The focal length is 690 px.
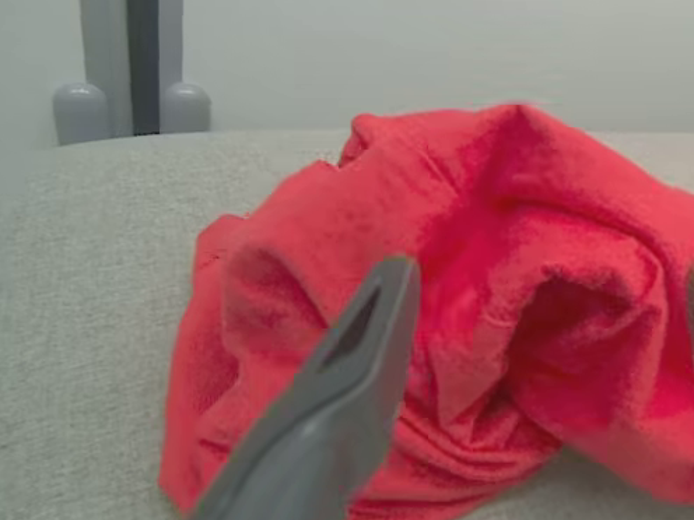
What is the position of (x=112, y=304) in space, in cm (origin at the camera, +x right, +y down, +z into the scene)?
(-7.8, 1.5, 27.1)

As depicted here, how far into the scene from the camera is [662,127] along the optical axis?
85.7 cm

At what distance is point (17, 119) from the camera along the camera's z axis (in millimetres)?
659

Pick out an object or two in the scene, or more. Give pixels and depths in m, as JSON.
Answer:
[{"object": "garment", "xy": [507, 306], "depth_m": 0.159}]

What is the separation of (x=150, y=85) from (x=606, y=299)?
23.04 inches

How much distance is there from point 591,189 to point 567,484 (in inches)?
3.74

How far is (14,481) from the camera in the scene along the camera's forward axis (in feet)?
0.712

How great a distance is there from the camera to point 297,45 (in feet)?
2.206

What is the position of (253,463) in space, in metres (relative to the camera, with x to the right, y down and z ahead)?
(-0.009, 0.021, 0.076)

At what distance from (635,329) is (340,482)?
98 mm

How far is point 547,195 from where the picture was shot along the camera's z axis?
0.544ft

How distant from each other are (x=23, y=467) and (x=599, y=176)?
0.177 m

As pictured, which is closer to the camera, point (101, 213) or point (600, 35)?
point (101, 213)

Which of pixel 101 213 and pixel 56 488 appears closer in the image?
pixel 56 488

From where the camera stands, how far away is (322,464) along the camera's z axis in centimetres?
7.7

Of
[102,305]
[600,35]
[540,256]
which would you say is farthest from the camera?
[600,35]

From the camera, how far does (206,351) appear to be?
231 mm

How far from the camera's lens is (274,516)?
70 millimetres
